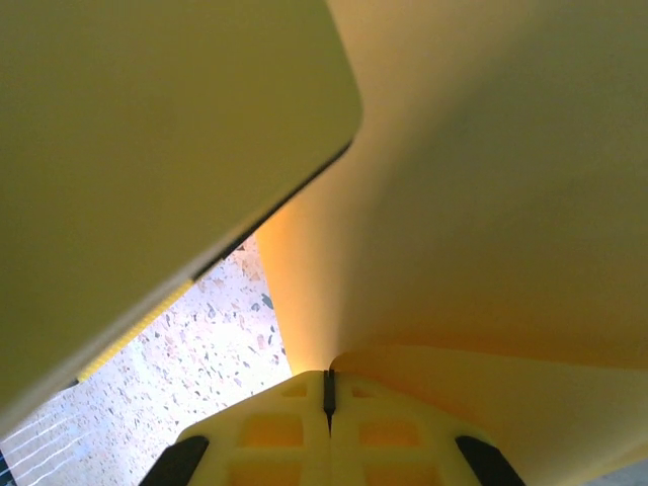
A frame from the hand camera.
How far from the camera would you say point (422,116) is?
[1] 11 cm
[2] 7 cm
[2] 7 cm
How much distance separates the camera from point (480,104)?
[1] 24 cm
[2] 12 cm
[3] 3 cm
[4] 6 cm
[4] 6 cm
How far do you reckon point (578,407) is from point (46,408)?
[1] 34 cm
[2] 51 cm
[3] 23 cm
[1] 34 cm
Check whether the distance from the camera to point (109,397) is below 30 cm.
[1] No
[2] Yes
[2] Yes
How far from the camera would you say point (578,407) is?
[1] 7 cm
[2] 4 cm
[1] 7 cm
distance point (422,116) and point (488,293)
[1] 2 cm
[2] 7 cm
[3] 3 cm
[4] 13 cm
[3] 3 cm
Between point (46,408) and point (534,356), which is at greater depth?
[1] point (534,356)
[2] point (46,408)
[2] point (46,408)
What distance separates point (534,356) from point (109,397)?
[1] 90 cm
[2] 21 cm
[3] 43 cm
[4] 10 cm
[2] 21 cm
